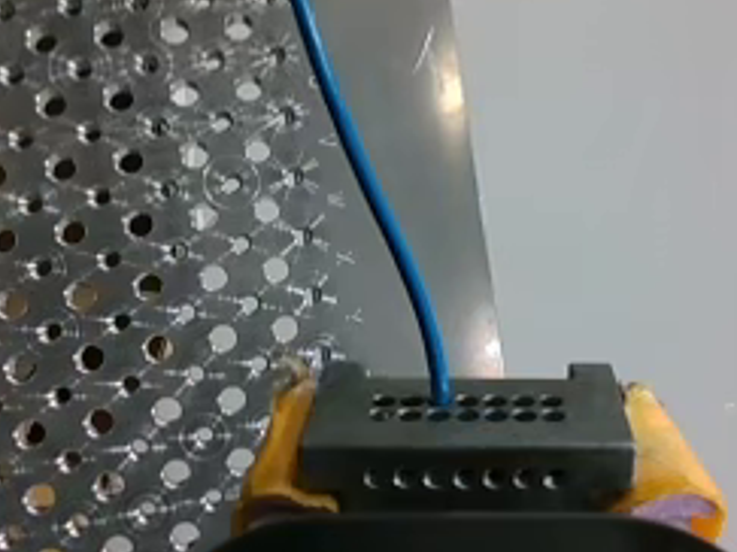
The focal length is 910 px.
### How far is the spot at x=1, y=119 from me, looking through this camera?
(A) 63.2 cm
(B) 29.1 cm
B

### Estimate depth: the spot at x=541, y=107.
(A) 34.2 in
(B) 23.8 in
B

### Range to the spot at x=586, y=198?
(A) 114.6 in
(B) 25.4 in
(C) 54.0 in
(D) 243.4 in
B

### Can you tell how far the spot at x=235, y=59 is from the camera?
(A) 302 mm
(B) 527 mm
A

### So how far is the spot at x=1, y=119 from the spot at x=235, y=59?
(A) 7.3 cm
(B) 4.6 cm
A

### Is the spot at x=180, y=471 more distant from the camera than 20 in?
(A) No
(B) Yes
A

